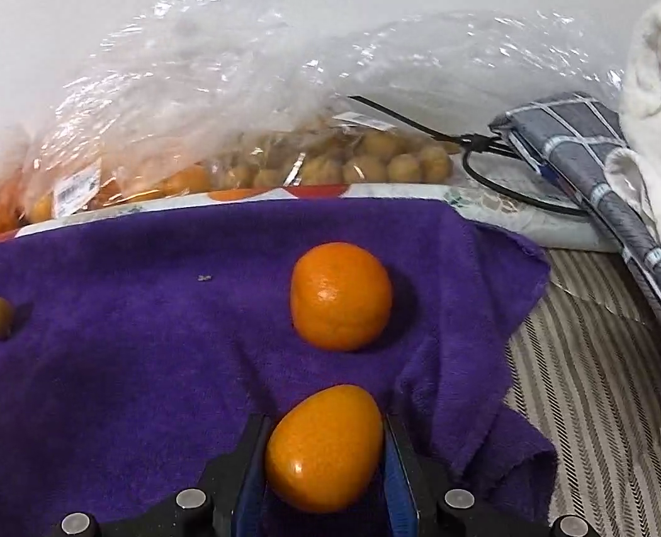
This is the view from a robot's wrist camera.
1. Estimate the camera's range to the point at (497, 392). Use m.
Along the camera's viewing axis, the point at (497, 392) is 0.101 m out.
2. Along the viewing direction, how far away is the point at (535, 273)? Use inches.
In this image, the depth of the point at (535, 273) is roughly 6.5 in.
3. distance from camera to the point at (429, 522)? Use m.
From the lens, the point at (429, 522) is about 0.066 m away.
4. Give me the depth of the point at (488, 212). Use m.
The distance between the lens and the point at (488, 212) is 0.188 m.
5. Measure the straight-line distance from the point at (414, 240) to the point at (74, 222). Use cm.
The actual distance between the point at (414, 240) and the point at (74, 222) is close to 20.2 cm.
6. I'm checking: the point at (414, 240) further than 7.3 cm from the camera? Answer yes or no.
yes
